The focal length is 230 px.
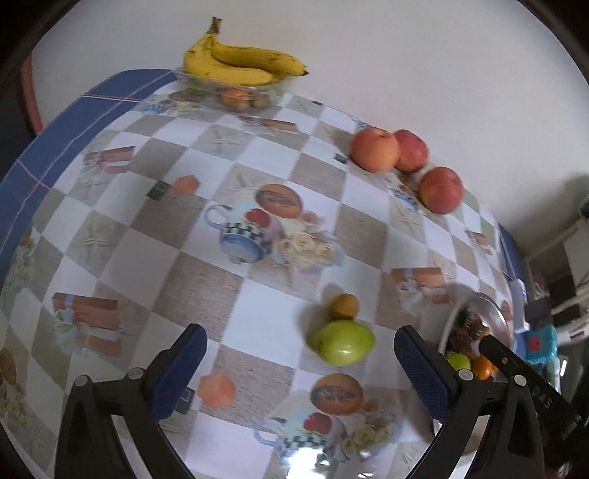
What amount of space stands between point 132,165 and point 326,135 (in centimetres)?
28.8

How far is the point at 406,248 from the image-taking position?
259mm

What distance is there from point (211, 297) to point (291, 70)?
322mm

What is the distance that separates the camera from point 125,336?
5.56 inches

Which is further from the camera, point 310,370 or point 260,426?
point 310,370

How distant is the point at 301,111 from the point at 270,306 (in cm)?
33.8

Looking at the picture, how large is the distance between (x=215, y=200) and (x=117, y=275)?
0.409 ft

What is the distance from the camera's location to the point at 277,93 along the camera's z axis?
0.29 metres

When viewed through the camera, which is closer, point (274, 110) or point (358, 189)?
point (358, 189)

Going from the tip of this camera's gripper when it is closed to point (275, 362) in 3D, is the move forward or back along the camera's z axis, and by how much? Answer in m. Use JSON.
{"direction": "forward", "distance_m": 0.043}

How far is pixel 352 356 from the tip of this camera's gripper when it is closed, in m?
0.07

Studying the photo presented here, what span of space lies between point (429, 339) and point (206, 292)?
245 millimetres

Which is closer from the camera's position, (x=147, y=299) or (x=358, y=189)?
(x=147, y=299)

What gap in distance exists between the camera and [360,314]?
213 millimetres

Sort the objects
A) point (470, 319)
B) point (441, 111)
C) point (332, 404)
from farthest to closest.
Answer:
point (441, 111) > point (470, 319) > point (332, 404)

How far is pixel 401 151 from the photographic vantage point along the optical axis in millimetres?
308

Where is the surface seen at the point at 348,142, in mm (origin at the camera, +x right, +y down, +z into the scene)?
(82, -193, 334)

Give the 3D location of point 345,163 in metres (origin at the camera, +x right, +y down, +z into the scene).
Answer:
(0.068, -0.136, 0.298)

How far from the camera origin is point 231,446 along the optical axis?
0.13 m

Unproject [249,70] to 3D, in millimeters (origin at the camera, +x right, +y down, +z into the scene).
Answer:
(-72, -280, 244)

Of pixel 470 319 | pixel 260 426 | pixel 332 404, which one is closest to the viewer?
pixel 260 426

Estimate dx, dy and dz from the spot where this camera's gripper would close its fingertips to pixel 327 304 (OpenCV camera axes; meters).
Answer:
(0.028, 0.008, 0.078)

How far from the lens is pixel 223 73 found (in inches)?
9.34

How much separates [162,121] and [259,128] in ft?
0.50

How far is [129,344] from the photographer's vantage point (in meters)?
0.14

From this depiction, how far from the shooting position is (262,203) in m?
0.23

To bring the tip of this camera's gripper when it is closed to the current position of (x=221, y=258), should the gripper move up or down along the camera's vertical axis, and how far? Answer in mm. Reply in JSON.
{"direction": "up", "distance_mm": 35}
